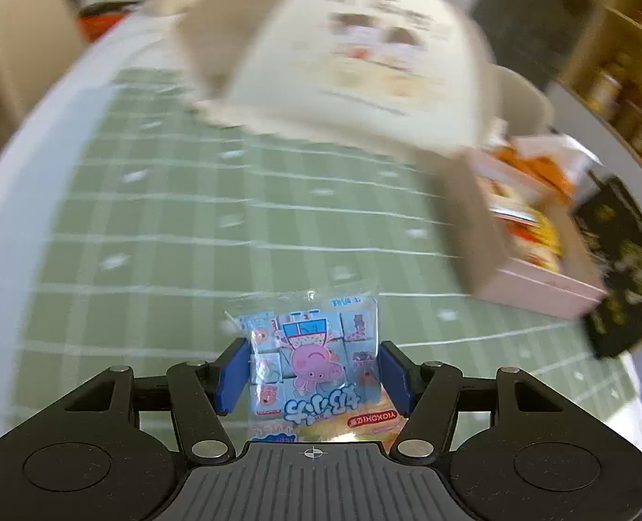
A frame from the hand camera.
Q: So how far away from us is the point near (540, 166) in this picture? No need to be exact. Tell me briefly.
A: 469 millimeters.
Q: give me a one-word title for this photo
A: snacktime
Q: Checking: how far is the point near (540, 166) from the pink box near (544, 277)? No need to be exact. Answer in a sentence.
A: My estimate is 259 millimeters.
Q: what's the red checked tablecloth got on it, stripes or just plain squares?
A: the tablecloth is actually green, with white lines and small pale flower-like marks.
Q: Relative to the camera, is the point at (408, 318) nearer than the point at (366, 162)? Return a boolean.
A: True
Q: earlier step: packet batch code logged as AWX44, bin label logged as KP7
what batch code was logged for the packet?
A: the packet's batch code was logged as AWX44.
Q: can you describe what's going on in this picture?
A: a black gripper with blue pads is at a table covered in a green and white checked cloth, with a colourful cartoon packet between its fingers. behind it there's a pink box holding some snack packets, with something dark beside it. a chair with a cartoon picture on its cover sits at the far side of the table.
